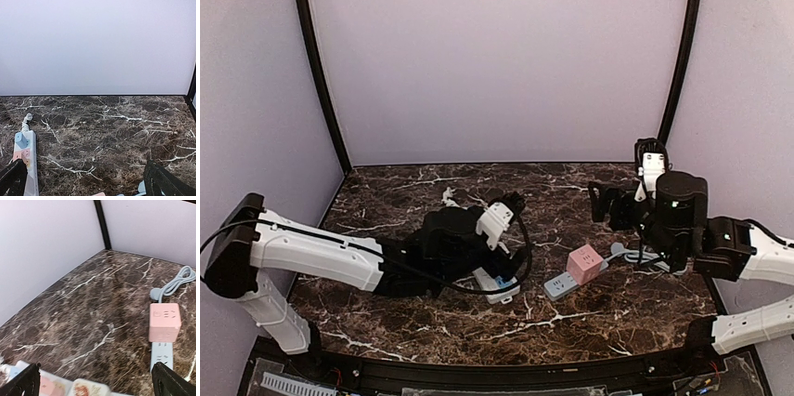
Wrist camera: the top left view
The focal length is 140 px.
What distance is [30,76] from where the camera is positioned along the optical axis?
68.2cm

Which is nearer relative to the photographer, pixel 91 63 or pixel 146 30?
pixel 146 30

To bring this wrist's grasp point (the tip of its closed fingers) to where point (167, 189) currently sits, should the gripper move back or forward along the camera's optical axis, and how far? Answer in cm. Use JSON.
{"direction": "back", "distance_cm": 3.0}

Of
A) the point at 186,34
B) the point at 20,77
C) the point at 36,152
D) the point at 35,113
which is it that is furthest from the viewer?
the point at 20,77

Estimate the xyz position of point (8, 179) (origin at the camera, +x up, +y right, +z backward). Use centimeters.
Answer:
(-5.0, -5.3, -6.2)

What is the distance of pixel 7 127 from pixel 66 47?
17.82 inches

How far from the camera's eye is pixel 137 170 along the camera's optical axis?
35.8 cm

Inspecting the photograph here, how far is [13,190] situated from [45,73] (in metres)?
0.652

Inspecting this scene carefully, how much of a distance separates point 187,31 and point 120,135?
1.633ft

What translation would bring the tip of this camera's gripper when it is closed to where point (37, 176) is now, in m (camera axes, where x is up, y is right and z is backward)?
(-0.190, -0.171, -0.258)

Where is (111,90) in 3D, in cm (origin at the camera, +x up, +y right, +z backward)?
(3.5, 6.4, -67.8)

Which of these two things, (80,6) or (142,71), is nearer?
(80,6)

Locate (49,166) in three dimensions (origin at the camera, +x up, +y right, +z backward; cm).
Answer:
(-21.8, -14.9, -38.7)

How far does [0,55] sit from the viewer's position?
61.7 centimetres

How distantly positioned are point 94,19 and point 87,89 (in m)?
0.340

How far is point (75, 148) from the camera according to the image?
0.443 m

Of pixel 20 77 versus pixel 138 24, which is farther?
pixel 20 77

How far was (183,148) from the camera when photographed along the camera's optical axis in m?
0.391

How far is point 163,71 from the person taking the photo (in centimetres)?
58.2

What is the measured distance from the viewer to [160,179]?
0.073m

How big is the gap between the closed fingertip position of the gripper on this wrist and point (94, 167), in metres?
0.327

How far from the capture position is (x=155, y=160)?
375mm

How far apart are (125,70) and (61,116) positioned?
1.115ft

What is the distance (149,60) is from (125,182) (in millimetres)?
474

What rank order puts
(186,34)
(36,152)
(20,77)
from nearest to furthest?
1. (36,152)
2. (186,34)
3. (20,77)

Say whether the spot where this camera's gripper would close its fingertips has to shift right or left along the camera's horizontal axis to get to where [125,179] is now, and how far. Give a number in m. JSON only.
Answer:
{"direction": "right", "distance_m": 0.090}

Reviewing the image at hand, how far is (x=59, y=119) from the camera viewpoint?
55.7 cm
